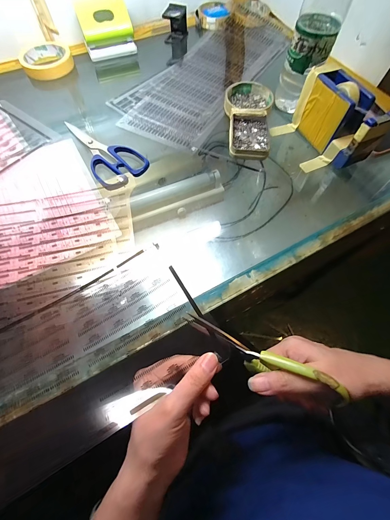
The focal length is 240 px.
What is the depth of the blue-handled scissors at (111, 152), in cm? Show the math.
Edges: (67, 129), (149, 162)
True size across the line of sight ~ 13.8 cm
Apparent size = sqrt((149 - 67)**2 + (162 - 129)**2) = 88 px
Distance from the camera = focal length * true size / apparent size = 240 * 13.8 / 88 = 37.6 cm
